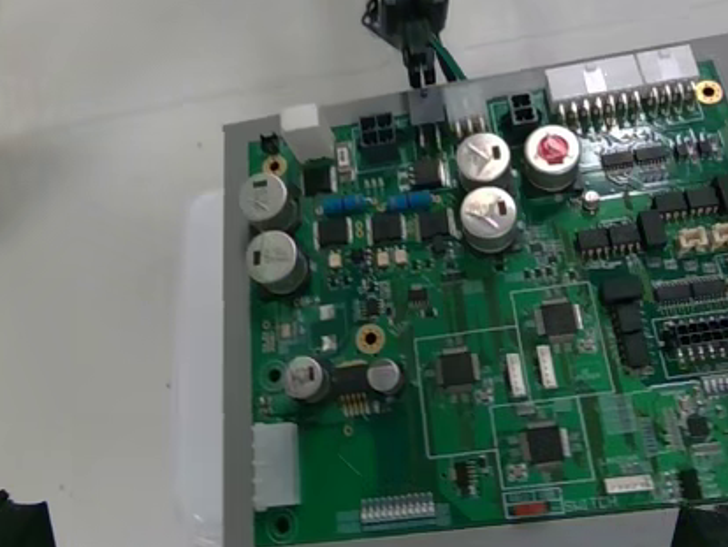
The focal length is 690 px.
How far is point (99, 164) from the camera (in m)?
0.466
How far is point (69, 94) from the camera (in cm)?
50.0
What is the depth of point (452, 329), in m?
0.221
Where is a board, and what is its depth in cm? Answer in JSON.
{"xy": [475, 412], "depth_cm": 20.9}
